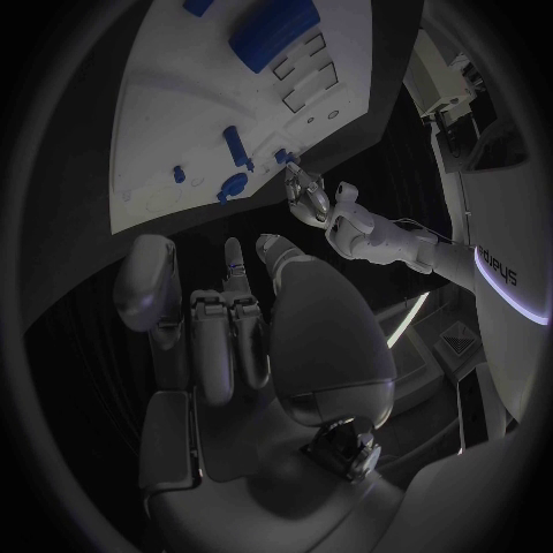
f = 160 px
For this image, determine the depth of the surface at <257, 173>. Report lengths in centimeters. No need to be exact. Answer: 34 centimeters
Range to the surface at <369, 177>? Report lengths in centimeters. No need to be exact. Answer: 110 centimeters
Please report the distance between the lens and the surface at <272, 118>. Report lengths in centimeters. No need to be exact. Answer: 18 centimeters
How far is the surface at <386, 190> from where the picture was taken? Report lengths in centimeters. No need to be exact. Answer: 107 centimeters
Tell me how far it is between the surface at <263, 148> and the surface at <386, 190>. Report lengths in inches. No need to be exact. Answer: 54 inches
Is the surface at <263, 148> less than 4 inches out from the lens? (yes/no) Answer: No
